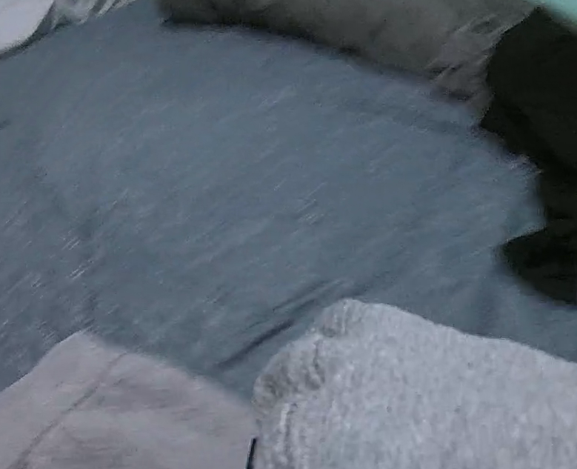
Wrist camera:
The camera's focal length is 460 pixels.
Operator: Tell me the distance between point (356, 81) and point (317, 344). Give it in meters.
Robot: 0.648 m
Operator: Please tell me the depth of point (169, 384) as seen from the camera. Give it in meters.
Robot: 0.264 m
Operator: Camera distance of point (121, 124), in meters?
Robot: 0.554 m
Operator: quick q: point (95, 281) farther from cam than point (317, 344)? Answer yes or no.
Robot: yes
